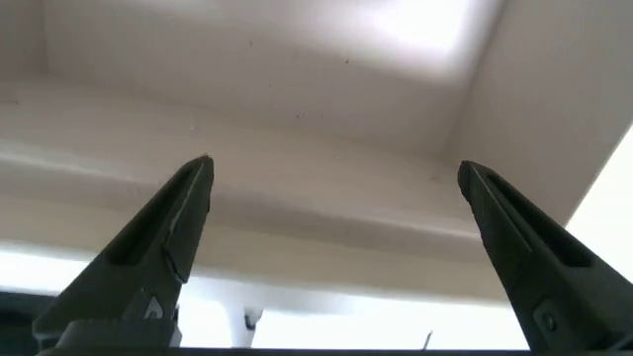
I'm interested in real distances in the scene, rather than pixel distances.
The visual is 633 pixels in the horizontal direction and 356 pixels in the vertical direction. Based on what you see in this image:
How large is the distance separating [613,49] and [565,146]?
4.4cm

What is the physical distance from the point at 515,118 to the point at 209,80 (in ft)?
0.658

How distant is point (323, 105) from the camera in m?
0.247

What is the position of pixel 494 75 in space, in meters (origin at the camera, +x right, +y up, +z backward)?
(0.116, 0.066, -0.209)

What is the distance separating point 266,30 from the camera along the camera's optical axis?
8.66 inches

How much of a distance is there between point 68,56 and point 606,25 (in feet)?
0.997

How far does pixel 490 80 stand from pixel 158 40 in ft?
0.730

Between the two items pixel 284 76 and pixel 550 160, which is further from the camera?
pixel 284 76

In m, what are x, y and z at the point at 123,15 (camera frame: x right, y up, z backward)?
(-0.125, 0.106, -0.211)

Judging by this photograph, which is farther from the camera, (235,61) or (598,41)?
(235,61)

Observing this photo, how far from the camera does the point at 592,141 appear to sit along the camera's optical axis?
141 millimetres

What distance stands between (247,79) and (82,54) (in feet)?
0.360

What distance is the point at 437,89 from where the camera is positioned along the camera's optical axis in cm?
24.2

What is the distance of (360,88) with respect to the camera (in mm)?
241

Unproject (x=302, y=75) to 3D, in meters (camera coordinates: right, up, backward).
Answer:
(-0.009, 0.074, -0.236)

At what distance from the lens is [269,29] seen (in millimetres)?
220

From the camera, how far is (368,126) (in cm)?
25.5

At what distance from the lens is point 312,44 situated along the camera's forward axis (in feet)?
0.739

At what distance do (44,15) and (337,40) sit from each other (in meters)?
0.190

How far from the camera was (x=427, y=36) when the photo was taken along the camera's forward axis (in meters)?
0.225

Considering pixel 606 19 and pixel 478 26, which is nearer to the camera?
pixel 606 19
